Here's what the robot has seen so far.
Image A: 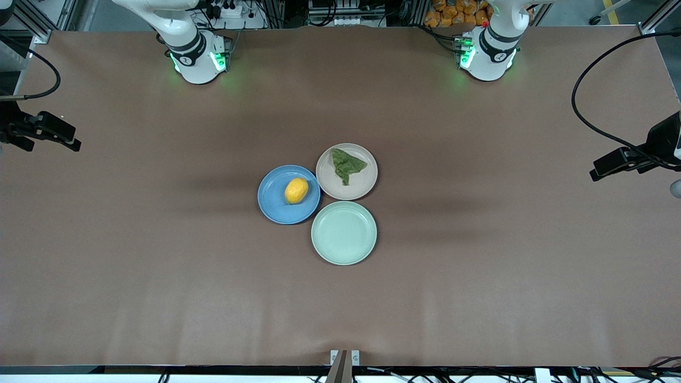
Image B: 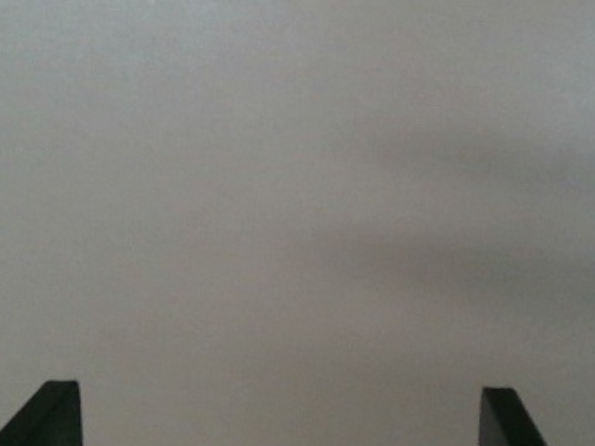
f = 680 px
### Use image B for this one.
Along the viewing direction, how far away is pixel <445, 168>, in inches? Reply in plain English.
22.6 inches or so.

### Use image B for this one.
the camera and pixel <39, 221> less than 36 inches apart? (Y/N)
Y

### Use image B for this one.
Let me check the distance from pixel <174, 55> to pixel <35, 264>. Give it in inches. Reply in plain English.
8.7 inches or so.

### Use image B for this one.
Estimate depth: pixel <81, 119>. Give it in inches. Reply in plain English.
That's 22.6 inches.

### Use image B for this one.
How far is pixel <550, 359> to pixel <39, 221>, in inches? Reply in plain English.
I'd say 18.4 inches.

